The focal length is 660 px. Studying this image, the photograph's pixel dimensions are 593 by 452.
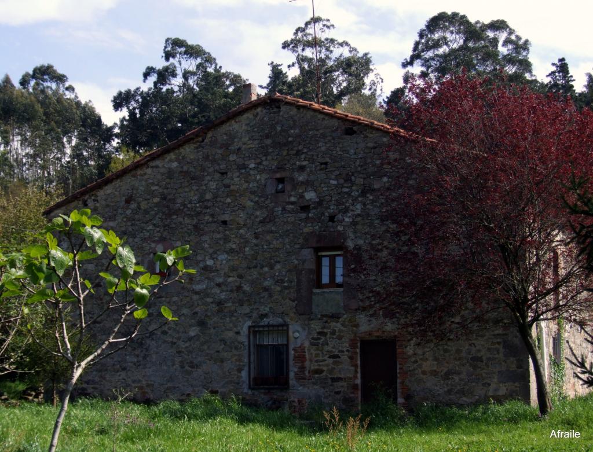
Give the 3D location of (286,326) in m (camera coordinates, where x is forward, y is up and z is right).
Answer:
(14.25, -2.19, -0.22)

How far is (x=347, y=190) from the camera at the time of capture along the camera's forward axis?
1417 centimetres

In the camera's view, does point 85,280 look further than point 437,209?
No

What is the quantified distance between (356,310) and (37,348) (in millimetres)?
6565

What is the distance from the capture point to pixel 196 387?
14625 mm

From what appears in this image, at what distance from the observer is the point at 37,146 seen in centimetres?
4816

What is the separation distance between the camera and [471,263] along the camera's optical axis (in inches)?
454

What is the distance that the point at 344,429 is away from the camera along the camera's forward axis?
438 inches

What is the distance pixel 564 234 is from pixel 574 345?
15.9 ft

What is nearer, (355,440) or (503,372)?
(355,440)

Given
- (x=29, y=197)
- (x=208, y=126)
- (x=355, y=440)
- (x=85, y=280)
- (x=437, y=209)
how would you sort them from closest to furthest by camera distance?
(x=85, y=280)
(x=355, y=440)
(x=437, y=209)
(x=208, y=126)
(x=29, y=197)

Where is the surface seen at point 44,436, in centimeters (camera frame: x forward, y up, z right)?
(1028, -329, -395)

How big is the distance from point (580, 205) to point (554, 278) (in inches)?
57.6

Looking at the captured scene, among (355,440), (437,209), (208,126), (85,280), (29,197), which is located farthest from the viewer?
(29,197)

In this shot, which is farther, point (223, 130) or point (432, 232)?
point (223, 130)

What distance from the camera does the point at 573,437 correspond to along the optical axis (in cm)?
1038

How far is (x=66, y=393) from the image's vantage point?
639 cm

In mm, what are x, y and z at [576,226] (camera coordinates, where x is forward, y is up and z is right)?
(10891, -10, 4646)

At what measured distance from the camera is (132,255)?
6262mm

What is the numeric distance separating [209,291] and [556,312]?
734 centimetres

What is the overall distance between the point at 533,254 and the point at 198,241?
738cm

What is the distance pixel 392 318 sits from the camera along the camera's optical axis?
13180mm

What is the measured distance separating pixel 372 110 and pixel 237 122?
89.8ft
